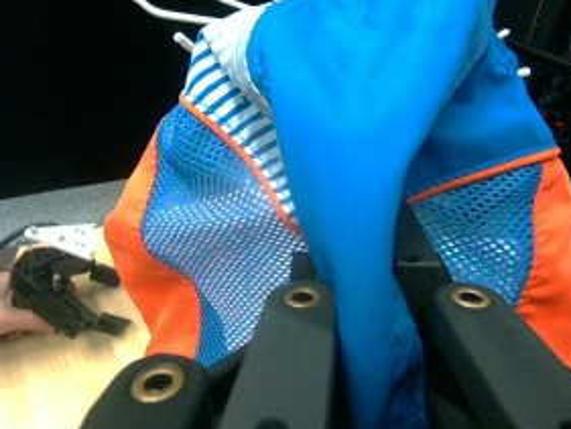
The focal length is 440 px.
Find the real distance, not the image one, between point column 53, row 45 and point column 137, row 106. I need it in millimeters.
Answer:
approx. 334 millimeters
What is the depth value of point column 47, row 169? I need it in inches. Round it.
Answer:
approx. 68 inches
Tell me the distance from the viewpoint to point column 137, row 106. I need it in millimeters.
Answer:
approx. 1711 millimeters
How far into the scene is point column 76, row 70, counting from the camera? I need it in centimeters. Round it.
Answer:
approx. 154 centimeters
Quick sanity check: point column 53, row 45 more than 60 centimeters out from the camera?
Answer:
yep
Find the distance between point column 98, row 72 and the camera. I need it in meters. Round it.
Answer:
approx. 1.58 meters
